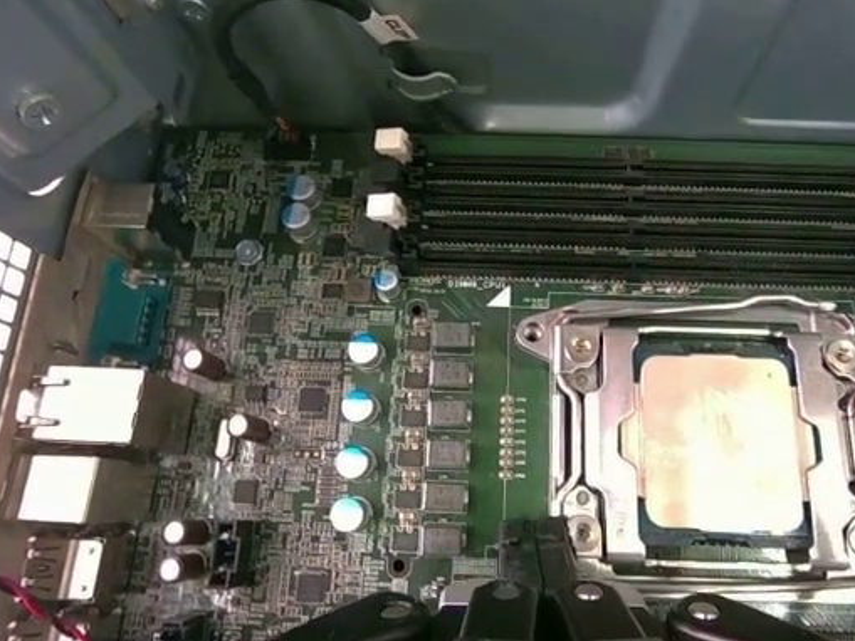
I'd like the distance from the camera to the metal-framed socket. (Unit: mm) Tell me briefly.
About 169 millimetres.
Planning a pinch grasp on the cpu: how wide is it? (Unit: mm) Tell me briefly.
Around 44 millimetres, I'd say.
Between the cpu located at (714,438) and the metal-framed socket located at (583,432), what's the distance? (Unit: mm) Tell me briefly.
About 32 millimetres.
